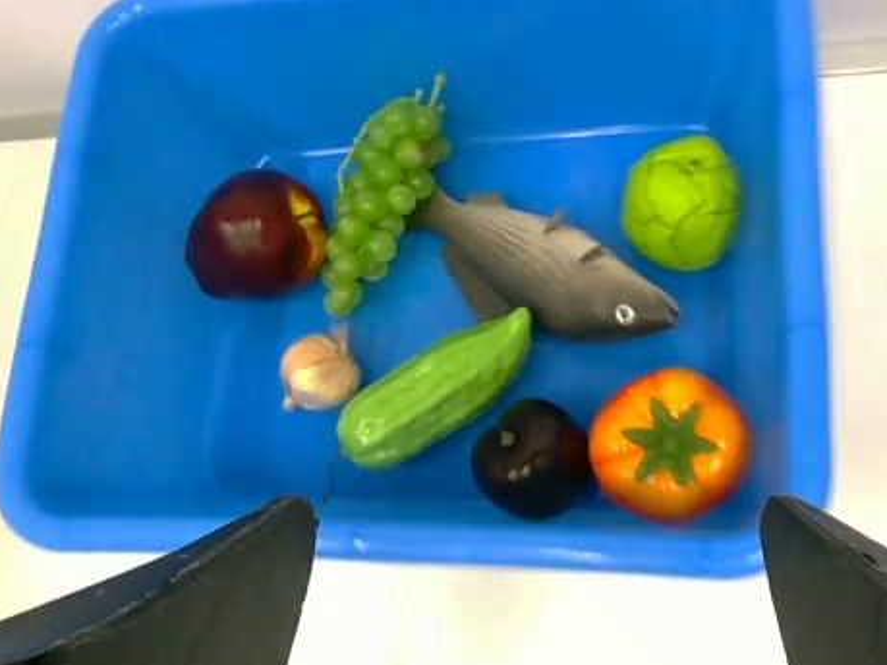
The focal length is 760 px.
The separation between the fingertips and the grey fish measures 12.1 inches.
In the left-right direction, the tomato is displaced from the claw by 2.4 inches to the right.
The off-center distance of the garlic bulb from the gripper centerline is 5.2 inches to the left.
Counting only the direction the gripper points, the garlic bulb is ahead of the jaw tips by 8.4 inches.
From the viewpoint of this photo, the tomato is 14.4 inches away.
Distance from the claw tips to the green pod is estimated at 10.8 inches.
